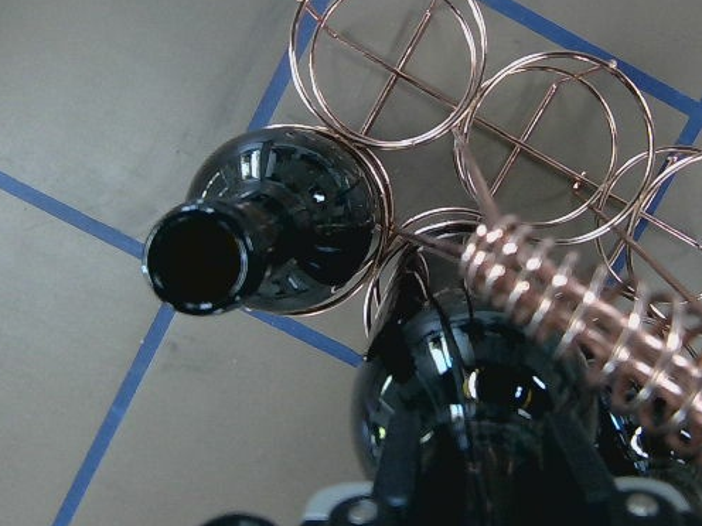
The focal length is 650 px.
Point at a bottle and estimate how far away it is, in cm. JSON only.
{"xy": [278, 231], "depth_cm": 18.3}
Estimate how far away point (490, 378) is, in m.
0.174
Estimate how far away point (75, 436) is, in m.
0.425
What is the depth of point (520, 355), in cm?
18.2
